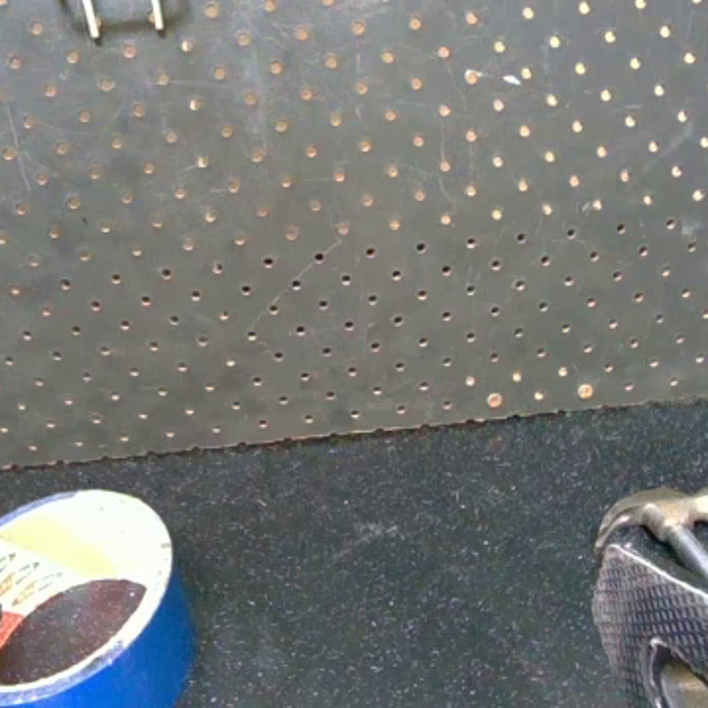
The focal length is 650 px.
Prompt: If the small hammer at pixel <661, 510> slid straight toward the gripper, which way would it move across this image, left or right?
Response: left

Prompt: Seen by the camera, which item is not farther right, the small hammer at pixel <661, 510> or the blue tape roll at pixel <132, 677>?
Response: the blue tape roll

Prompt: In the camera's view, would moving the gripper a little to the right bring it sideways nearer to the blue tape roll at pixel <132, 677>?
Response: no

